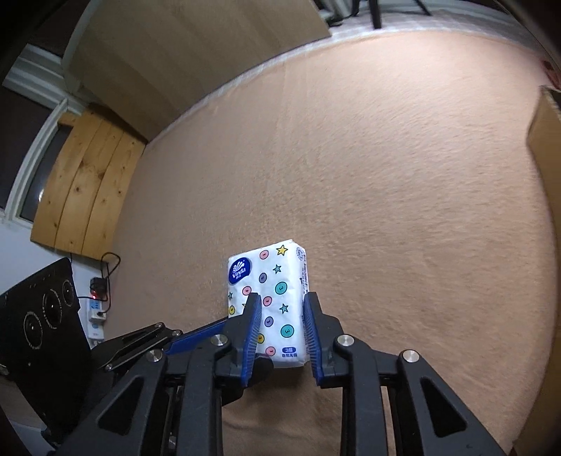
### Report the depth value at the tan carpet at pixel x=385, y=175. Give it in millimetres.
approx. 141 millimetres

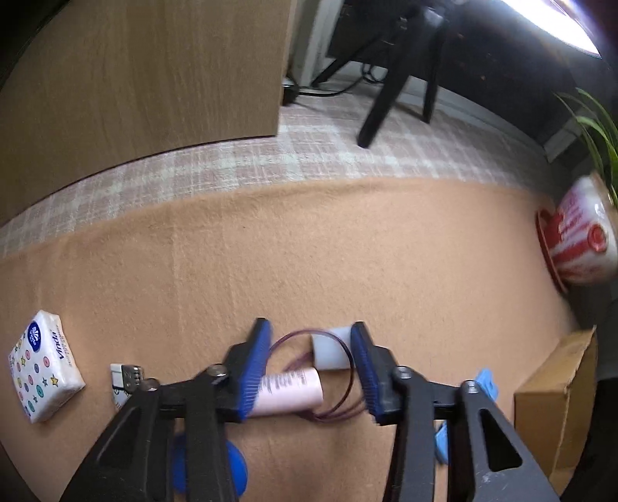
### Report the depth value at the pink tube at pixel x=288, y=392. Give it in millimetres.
approx. 98 millimetres

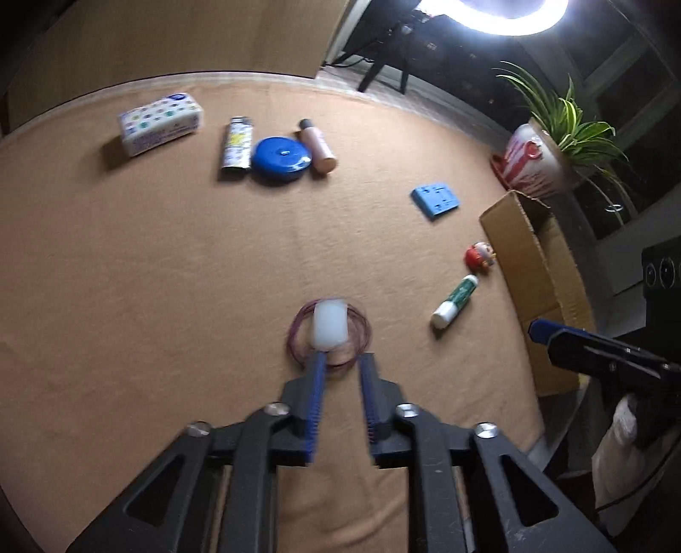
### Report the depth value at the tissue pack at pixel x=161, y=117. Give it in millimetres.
approx. 147 millimetres

